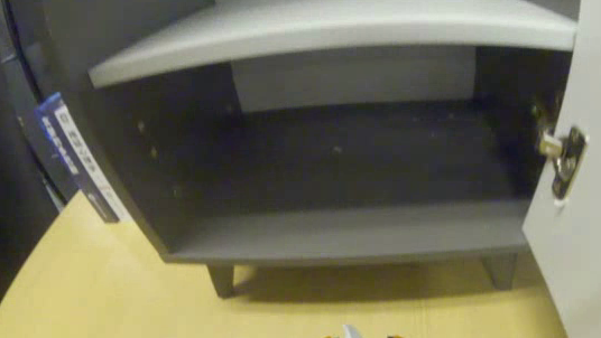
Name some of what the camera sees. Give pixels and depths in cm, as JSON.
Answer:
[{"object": "pale shelf", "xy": [335, 28], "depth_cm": 19.7}, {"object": "metal hinge", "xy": [560, 151], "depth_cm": 19.1}]

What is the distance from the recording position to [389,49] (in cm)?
44.9

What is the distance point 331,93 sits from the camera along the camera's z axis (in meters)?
0.502

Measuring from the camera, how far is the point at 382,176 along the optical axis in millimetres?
367

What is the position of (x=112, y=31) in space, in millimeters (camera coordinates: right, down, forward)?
(-159, -131, 255)

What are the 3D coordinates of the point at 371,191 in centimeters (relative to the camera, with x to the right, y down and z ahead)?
(6.9, 2.5, 35.0)

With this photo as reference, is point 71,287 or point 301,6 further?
point 71,287

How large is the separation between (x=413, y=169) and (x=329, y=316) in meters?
0.205

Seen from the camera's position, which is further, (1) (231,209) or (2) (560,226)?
(1) (231,209)

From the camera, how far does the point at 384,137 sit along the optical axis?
42.2cm

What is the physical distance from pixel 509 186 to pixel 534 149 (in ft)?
0.211

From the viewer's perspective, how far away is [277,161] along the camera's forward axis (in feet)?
1.374

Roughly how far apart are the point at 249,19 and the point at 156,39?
0.080m

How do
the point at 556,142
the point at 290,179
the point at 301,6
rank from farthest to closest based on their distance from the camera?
the point at 290,179 → the point at 301,6 → the point at 556,142

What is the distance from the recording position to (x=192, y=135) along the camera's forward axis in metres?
0.388

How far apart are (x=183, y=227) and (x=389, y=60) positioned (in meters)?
0.344

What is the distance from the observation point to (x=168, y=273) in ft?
1.522

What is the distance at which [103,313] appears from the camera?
1.384 ft
